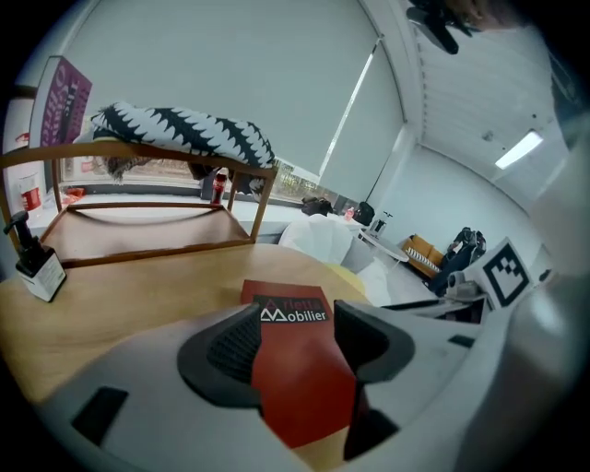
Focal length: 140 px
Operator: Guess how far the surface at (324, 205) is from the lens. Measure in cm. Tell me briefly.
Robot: I'd estimate 130.0 cm.
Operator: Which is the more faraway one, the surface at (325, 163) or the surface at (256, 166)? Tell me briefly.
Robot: That's the surface at (325, 163).
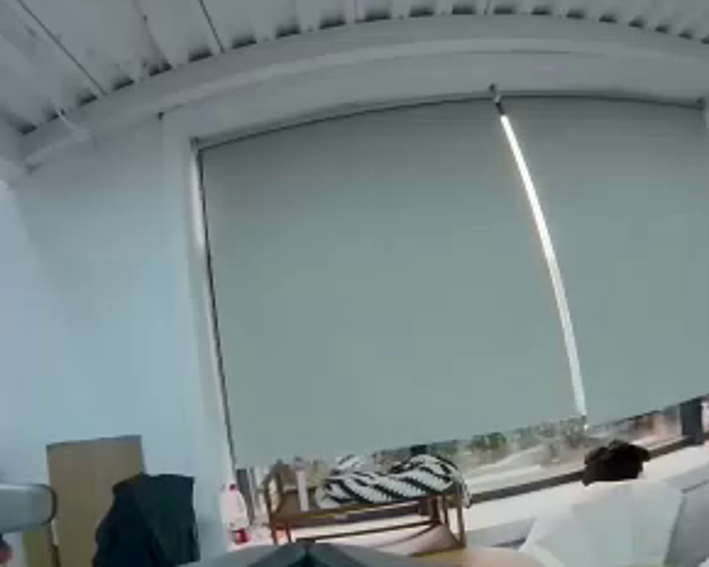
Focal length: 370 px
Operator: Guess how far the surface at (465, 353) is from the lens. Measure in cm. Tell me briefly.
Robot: I'd estimate 172.1 cm.
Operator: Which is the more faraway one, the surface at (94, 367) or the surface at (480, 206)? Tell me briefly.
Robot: That's the surface at (480, 206).
